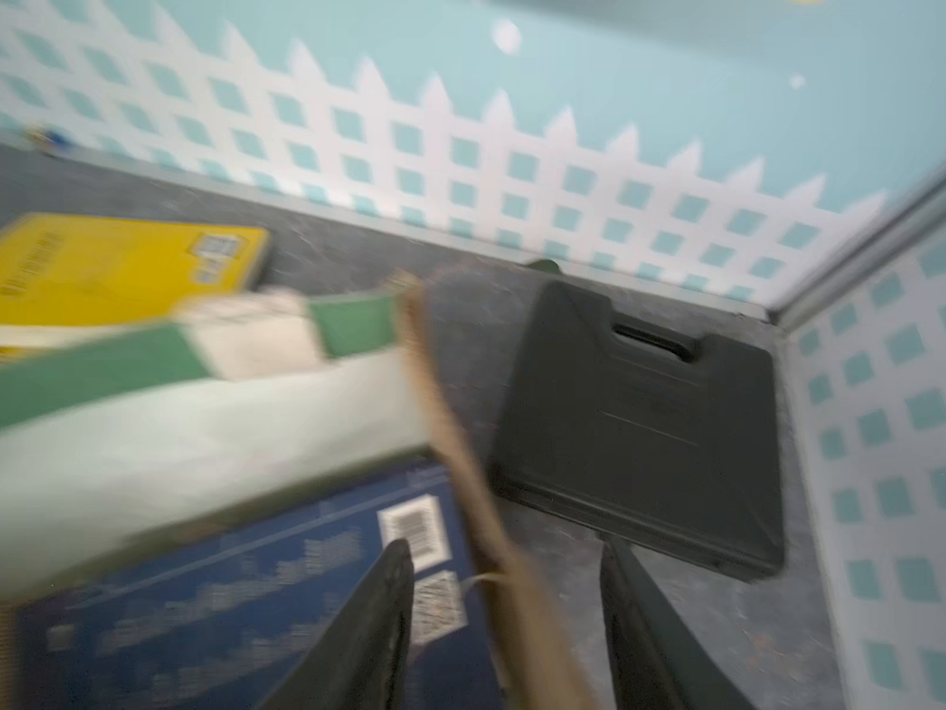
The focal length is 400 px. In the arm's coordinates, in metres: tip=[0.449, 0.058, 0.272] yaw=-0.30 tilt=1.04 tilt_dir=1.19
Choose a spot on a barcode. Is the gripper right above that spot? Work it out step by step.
Barcode: at (414, 521)
Going straight down, the gripper lands at: (473, 595)
Offset right in the image ≈ -0.037 m
Offset up in the image ≈ 0.034 m
Image right, in the arm's axes = (cos(yaw), sin(yaw)) = (cos(-0.30), sin(-0.30)) = (0.955, -0.296)
Image up, in the arm's axes = (-sin(yaw), cos(yaw)) = (0.296, 0.955)
Move = offset right × image right + offset up × image up = -0.037 × (0.955, -0.296) + 0.034 × (0.296, 0.955) = (-0.025, 0.043) m
Target = tip + move = (0.449, 0.058) + (-0.025, 0.043) = (0.424, 0.101) m
Length of the move = √((-0.025)² + 0.043²) = 0.050 m
Lined up (within 0.02 m)? 0.050 ≥ 0.02, so no
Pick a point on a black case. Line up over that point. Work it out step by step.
Black case: at (638, 435)
Going straight down, the gripper lands at: (473, 595)
Offset right in the image ≈ 0.130 m
Offset up in the image ≈ 0.108 m
Image right, in the arm's axes = (cos(yaw), sin(yaw)) = (cos(-0.30), sin(-0.30)) = (0.955, -0.296)
Image up, in the arm's axes = (-sin(yaw), cos(yaw)) = (0.296, 0.955)
Move = offset right × image right + offset up × image up = 0.130 × (0.955, -0.296) + 0.108 × (0.296, 0.955) = (0.156, 0.065) m
Target = tip + move = (0.449, 0.058) + (0.156, 0.065) = (0.605, 0.123) m
Length of the move = √(0.156² + 0.065²) = 0.169 m
Lined up before the move (within 0.02 m)? 0.169 ≥ 0.02, so no
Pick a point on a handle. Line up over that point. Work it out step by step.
Handle: at (658, 336)
Going straight down, the gripper lands at: (473, 595)
Offset right in the image ≈ 0.174 m
Offset up in the image ≈ 0.211 m
Image right, in the arm's axes = (cos(yaw), sin(yaw)) = (cos(-0.30), sin(-0.30)) = (0.955, -0.296)
Image up, in the arm's axes = (-sin(yaw), cos(yaw)) = (0.296, 0.955)
Move = offset right × image right + offset up × image up = 0.174 × (0.955, -0.296) + 0.211 × (0.296, 0.955) = (0.229, 0.150) m
Target = tip + move = (0.449, 0.058) + (0.229, 0.150) = (0.678, 0.208) m
Length of the move = √(0.229² + 0.150²) = 0.274 m
Lined up before the move (within 0.02 m)? 0.274 ≥ 0.02, so no
